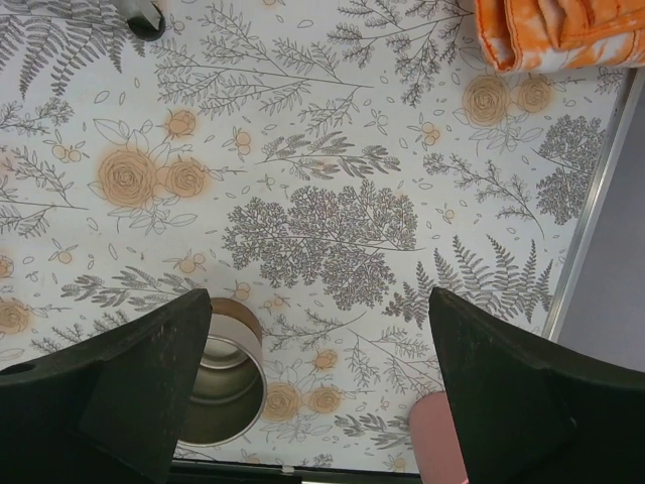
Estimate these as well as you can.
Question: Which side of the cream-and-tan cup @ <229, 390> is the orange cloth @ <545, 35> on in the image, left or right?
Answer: Right

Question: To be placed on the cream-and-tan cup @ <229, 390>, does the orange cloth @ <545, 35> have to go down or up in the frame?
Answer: Down

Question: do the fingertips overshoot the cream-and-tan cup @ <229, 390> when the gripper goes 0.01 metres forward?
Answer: No

